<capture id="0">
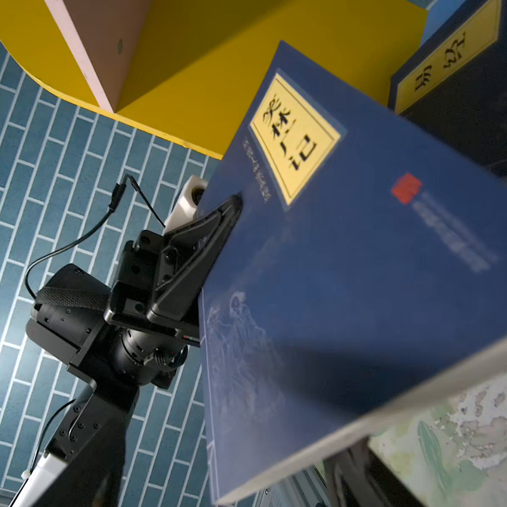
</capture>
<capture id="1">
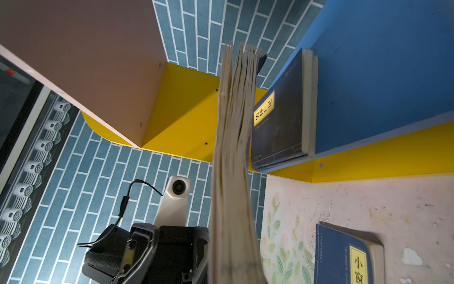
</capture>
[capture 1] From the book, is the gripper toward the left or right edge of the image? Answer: left
